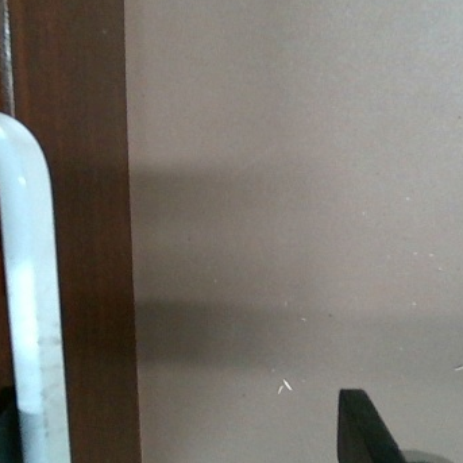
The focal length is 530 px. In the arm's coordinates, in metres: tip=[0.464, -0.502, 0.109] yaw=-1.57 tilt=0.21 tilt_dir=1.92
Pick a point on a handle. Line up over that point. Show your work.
Handle: at (12, 150)
Spot straight below the gripper: (241, 299)
Error right in the image: about -0.029 m
Error up in the image: about 0.084 m
Image right, in the arm's axes = (cos(yaw), sin(yaw)) = (cos(-1.57), sin(-1.57)) = (0.001, -1.000)
Image up, in the arm's axes = (-sin(yaw), cos(yaw)) = (1.000, 0.001)
Move = error right * image right + error up * image up = -0.029 * (0.001, -1.000) + 0.084 * (1.000, 0.001) = (0.084, 0.029) m
New position = tip + move = (0.464, -0.502) + (0.084, 0.029) = (0.548, -0.473) m
Length of the move = sqrt(0.084^2 + 0.029^2) = 0.089 m
Lined up before the move (within 0.02 m)? 0.089 >= 0.02, so no
